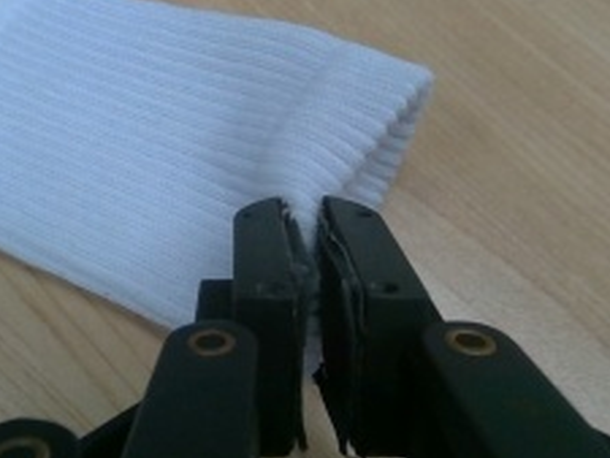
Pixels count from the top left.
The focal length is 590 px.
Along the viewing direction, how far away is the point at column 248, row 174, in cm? Maybe 11.7 centimetres.
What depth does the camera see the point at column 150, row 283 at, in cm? Depth: 11.1 centimetres.
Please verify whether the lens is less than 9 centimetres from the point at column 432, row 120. no
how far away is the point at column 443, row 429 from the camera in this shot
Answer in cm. The depth is 6.7 centimetres.
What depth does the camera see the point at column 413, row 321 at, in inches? Its depth is about 3.0 inches.
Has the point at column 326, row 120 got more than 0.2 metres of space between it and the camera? no
